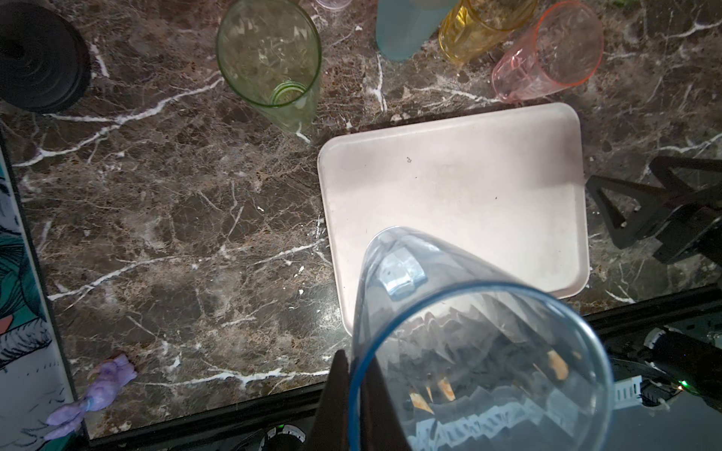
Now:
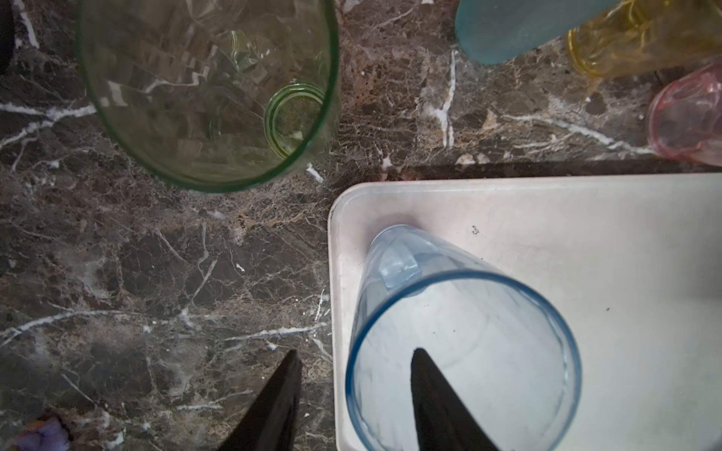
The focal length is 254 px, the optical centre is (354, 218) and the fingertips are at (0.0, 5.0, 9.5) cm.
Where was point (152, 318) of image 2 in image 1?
[198, 257]
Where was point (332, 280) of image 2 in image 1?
[325, 206]
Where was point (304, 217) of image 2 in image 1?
[300, 167]
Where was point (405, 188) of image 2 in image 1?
[362, 138]
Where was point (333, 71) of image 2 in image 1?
[318, 64]
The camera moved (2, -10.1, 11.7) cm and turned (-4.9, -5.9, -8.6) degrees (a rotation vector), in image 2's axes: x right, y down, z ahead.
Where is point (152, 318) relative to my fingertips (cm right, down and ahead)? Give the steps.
Same point in image 1: (198, 257)
Lens distortion: small
Corrected for the turn = (198, 257) rotated by (4.9, 5.9, 8.6) degrees = (230, 213)
Shift in y = 213 − 318 = -105 px
Pixels from centre = 213 − 218 = -5 px
Depth = (focal length × move down − pixels from centre × move ahead) ÷ shift = (254 × (-10.1) − (-5) × 11.7) ÷ (-105) = (-2565.4 − (-58.5)) ÷ (-105) = -2506.9 ÷ (-105) = 23.9 cm
Right of the camera ≈ -19.1 cm
Down from the camera ≈ 8.8 cm
From the fingertips = (right, down, depth) − fingertips = (-19.1, 8.8, 23.9) − (0.0, 5.0, 9.5) = (-19.1, 3.8, 14.4) cm
Between the fingers? no
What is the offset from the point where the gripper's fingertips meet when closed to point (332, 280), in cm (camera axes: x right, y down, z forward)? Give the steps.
Same point in image 1: (325, 206)
Lens distortion: small
Corrected for the turn = (325, 206) rotated by (4.9, 5.9, 8.6) degrees = (355, 182)
Shift in y = 182 − 280 = -98 px
Pixels from centre = 182 − 218 = -36 px
Depth = (focal length × move down − pixels from centre × move ahead) ÷ shift = (254 × (-10.1) − (-36) × 11.7) ÷ (-98) = (-2565.4 − (-421.2)) ÷ (-98) = -2144.2 ÷ (-98) = 21.9 cm
Right of the camera ≈ -1.9 cm
Down from the camera ≈ 5.0 cm
From the fingertips = (right, down, depth) − fingertips = (-1.9, 5.0, 21.9) − (0.0, 5.0, 9.5) = (-1.9, 0.0, 12.4) cm
Between the fingers? no
